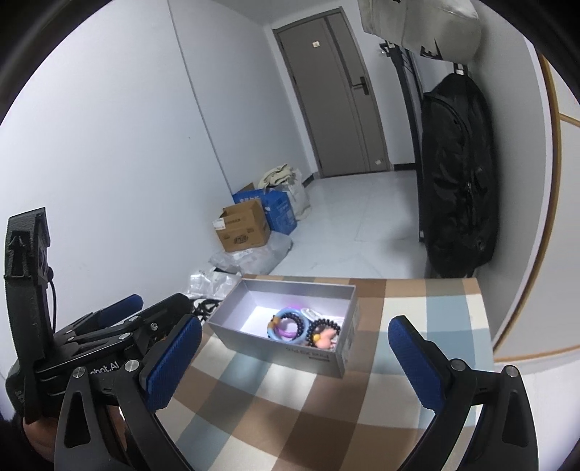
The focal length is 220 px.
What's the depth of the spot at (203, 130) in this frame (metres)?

1.15 meters

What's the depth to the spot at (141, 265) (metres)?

0.87 meters

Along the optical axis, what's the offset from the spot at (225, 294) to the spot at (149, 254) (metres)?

-0.18 meters

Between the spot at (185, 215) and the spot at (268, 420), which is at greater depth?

the spot at (185, 215)

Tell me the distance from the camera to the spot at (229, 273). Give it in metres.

1.23 meters

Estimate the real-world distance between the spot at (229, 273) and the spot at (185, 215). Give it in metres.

0.41 meters

